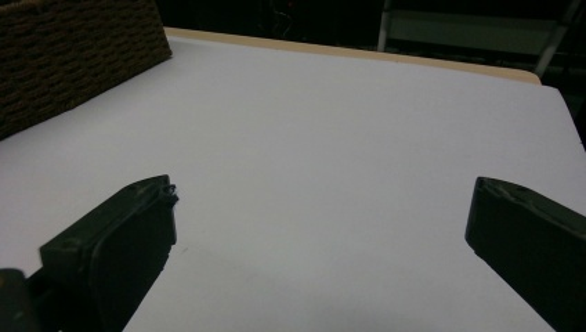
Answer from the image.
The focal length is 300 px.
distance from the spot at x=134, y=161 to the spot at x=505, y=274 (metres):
0.314
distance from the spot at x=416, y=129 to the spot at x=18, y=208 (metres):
0.384
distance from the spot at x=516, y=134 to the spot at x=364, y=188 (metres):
0.181
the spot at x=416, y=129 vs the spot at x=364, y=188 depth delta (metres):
0.061
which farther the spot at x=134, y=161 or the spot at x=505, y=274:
spot at x=134, y=161
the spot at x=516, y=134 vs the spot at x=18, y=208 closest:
spot at x=18, y=208
